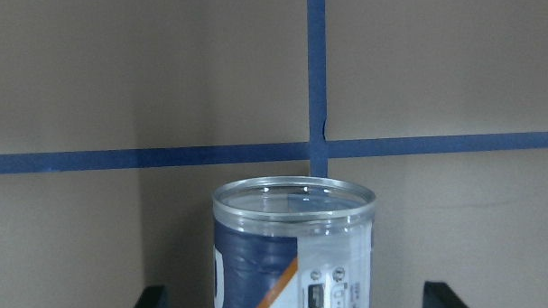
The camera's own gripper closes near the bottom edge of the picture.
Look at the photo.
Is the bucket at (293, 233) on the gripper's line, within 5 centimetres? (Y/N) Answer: Y
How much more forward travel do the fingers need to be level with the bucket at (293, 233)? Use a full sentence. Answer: Looking down the gripper's axis, the fingertips are behind the bucket at (293, 233) by 0.4 inches.
